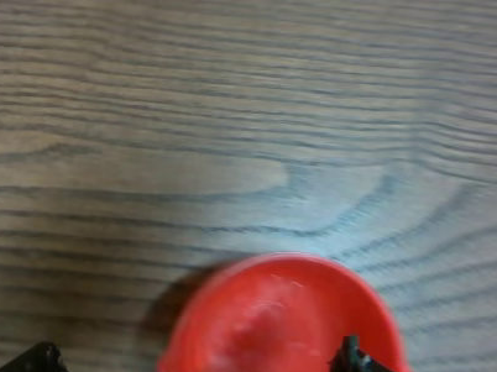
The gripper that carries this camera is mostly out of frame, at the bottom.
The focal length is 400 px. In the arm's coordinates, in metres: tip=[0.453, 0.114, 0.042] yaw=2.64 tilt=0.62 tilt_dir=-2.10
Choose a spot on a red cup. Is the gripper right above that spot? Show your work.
Red cup: pixel (282, 334)
Going straight down, the gripper lands at: (197, 346)
Error right in the picture ~ 0.028 m
Error up in the picture ~ 0.004 m
Picture right, in the arm's axes = (cos(yaw), sin(yaw)) = (cos(2.64), sin(2.64)) = (-0.877, 0.481)
Picture up, in the arm's axes = (-sin(yaw), cos(yaw)) = (-0.481, -0.877)
Move = error right * picture right + error up * picture up = 0.028 * (-0.877, 0.481) + 0.004 * (-0.481, -0.877) = (-0.026, 0.010) m
Goal = tip + move = (0.453, 0.114) + (-0.026, 0.010) = (0.427, 0.124) m
Distance to move = sqrt((-0.026)**2 + 0.010**2) = 0.028 m
Lined up (within 0.02 m)? 0.028 >= 0.02, so no
